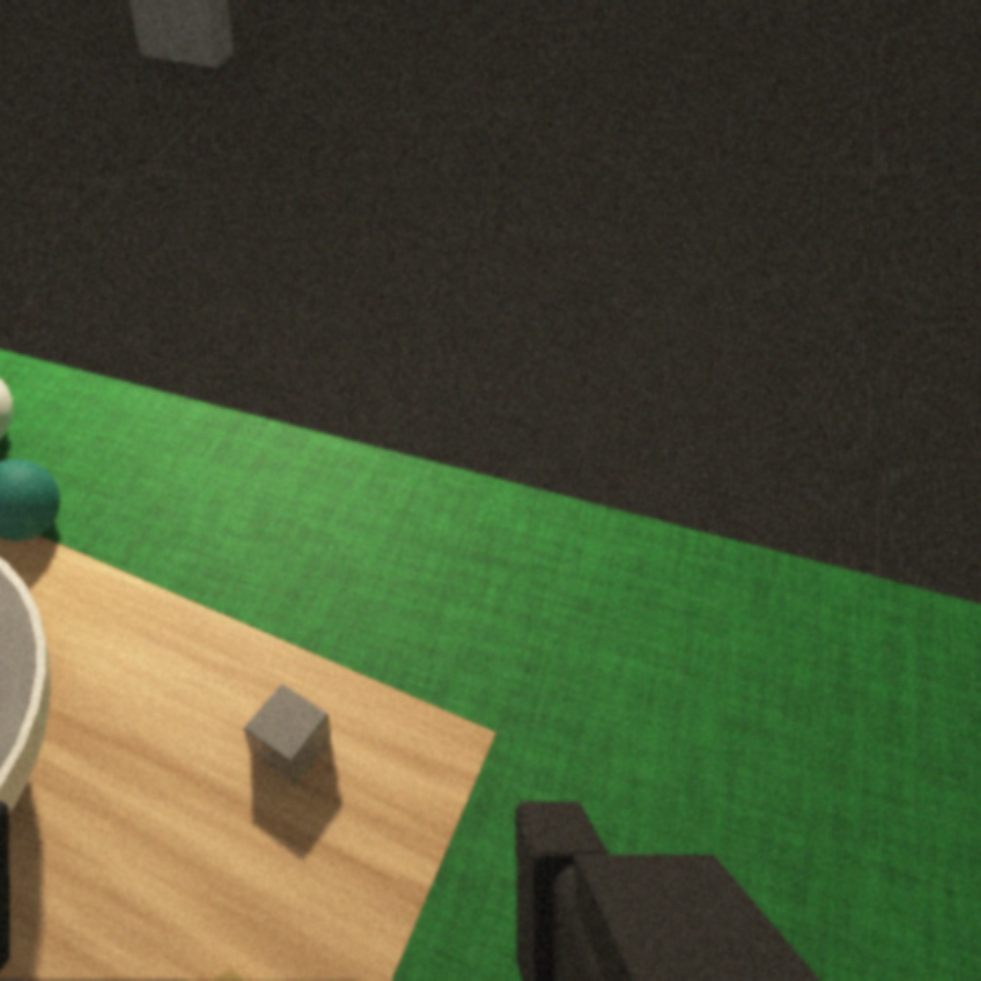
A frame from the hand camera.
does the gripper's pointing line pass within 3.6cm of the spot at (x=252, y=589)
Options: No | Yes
No
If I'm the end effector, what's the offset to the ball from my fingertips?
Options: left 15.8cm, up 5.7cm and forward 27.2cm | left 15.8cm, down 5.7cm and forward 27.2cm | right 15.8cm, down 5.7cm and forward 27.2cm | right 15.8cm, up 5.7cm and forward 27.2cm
left 15.8cm, up 5.7cm and forward 27.2cm
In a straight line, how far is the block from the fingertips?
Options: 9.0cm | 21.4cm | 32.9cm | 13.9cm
21.4cm
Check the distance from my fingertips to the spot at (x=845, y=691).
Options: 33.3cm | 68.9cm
33.3cm
